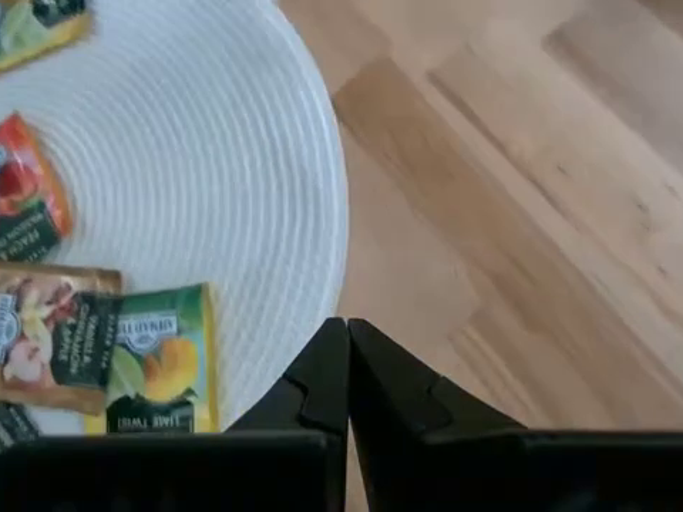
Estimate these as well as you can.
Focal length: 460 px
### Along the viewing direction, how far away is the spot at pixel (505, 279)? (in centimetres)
19.2 centimetres

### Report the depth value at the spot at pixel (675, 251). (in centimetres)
18.8 centimetres

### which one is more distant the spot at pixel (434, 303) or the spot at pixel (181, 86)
The spot at pixel (181, 86)

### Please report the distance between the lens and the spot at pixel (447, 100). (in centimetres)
20.9 centimetres

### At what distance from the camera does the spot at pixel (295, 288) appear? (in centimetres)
19.6 centimetres

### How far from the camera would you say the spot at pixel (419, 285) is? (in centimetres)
19.4 centimetres

